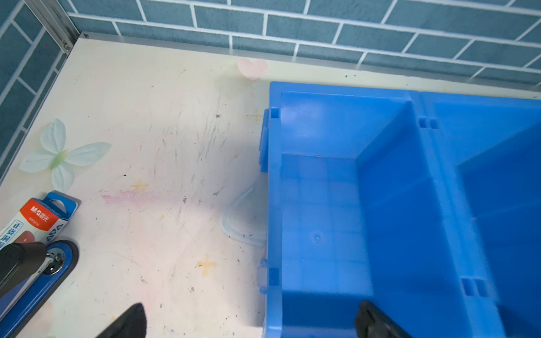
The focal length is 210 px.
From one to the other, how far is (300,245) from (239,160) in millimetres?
136

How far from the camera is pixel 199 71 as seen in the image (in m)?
0.369

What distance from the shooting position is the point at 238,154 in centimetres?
31.3

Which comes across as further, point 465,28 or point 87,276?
point 465,28

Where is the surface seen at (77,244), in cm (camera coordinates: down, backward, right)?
(8.6, -23.7, -23.8)

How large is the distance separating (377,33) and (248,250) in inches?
15.38

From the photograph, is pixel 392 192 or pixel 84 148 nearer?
pixel 392 192

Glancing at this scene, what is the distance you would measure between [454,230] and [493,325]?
2.44 inches

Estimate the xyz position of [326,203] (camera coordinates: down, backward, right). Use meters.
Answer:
(0.045, -0.296, 0.074)

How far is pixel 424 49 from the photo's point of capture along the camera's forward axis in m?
0.413

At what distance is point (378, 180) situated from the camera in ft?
0.924

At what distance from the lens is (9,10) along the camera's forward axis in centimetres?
31.5

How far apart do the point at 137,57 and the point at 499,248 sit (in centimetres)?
58.9

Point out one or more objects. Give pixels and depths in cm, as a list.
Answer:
- dark blue stapler (7, 276): 16.9 cm

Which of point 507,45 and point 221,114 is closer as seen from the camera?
point 221,114

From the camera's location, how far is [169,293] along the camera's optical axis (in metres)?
0.230

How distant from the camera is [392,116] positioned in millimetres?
260

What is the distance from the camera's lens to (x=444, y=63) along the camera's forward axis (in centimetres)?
43.7
